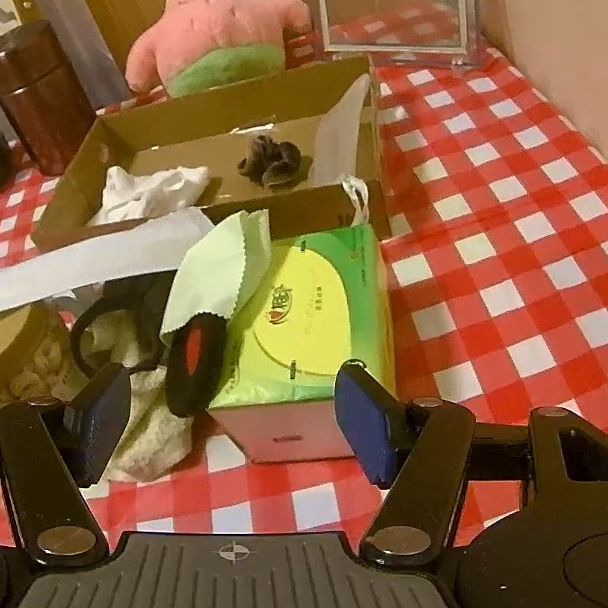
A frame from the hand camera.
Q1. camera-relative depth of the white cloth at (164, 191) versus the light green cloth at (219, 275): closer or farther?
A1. farther

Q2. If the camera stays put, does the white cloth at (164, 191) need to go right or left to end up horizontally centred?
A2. right

